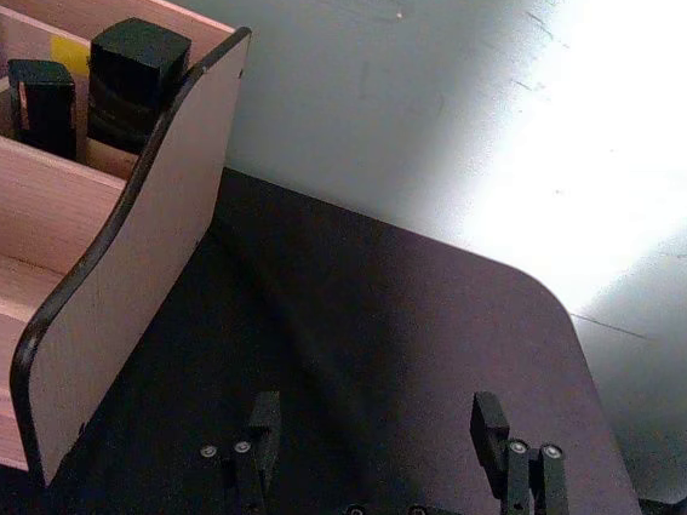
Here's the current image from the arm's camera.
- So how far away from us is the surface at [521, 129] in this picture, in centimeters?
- Around 36.6 cm.
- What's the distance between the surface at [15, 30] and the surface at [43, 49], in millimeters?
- It comes to 12 mm.
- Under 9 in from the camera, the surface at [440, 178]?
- No
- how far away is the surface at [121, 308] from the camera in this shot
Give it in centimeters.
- Roughly 20.7 cm.
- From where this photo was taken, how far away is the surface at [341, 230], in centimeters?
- Looks like 38.6 cm.
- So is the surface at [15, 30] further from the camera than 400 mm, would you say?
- No
